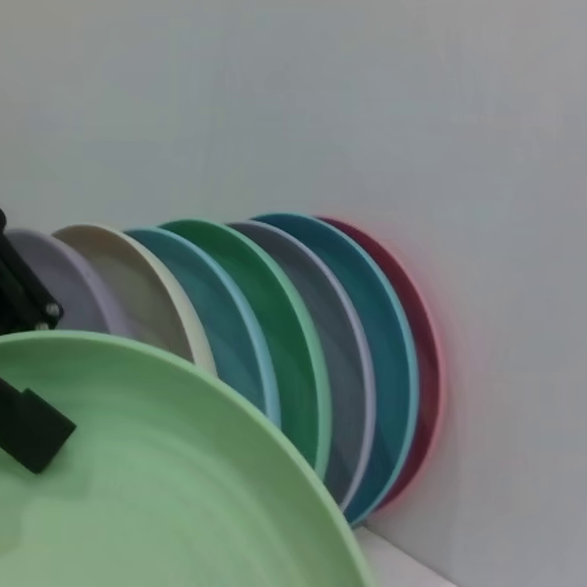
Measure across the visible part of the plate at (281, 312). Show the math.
Real size ≈ 12.1 cm
Edges: (208, 221), (331, 431)
Apparent size = √((331 - 208)² + (431 - 221)²) = 243 px
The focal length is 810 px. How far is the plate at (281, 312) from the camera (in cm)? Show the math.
Distance = focal length × real size / apparent size = 810 × 12.1 / 243 = 40.3 cm
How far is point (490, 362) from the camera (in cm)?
44.0
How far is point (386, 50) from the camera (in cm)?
46.5
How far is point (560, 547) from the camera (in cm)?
42.4
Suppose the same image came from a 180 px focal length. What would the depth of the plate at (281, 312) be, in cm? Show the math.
Distance = focal length × real size / apparent size = 180 × 12.1 / 243 = 9.0 cm
